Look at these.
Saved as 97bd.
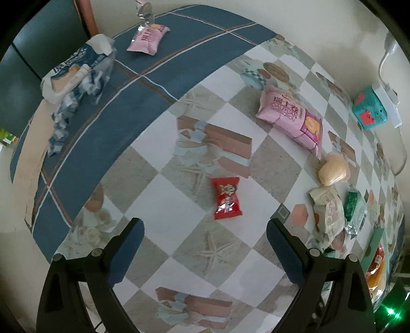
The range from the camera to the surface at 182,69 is 190 millimeters.
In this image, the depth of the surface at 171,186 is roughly 160 millimeters.
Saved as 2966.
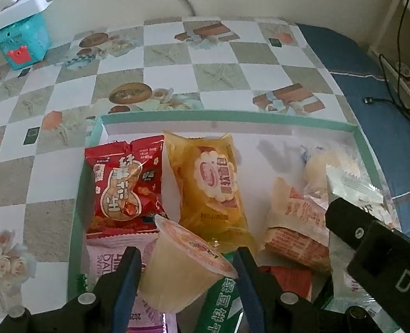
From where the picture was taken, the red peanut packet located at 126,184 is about 172 millimeters away.
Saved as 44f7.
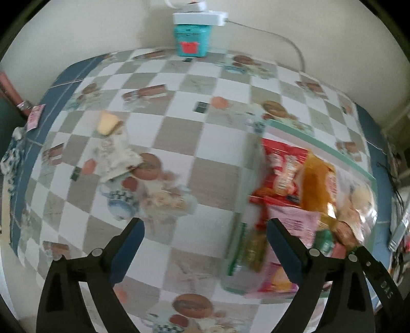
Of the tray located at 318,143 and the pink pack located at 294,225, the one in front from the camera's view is the pink pack.
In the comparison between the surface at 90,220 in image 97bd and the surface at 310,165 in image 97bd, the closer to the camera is the surface at 90,220 in image 97bd.
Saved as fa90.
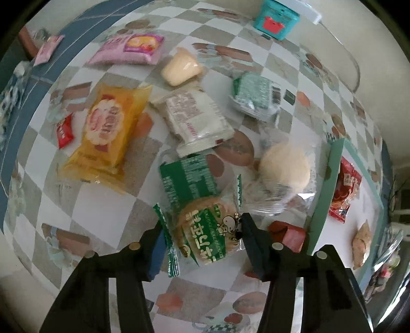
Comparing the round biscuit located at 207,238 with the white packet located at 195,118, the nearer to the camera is the round biscuit.
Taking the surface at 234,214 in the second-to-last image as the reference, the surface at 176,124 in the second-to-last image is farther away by 40 millimeters.
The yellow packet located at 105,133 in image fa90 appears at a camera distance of 108 millimeters.
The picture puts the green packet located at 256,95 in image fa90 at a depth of 143 millimeters.
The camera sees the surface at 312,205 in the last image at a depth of 174 millimeters.
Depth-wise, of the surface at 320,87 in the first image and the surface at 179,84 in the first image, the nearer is the surface at 179,84 in the first image.
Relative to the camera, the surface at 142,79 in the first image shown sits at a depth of 181 millimeters.
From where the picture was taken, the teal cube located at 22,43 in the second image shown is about 267 millimeters away.
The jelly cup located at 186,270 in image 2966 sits 91 millimeters from the camera.
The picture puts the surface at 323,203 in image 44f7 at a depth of 151 millimeters.
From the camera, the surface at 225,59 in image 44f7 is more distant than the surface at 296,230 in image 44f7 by 171 millimeters.
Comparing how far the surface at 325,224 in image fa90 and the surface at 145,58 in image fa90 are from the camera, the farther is the surface at 325,224 in image fa90.
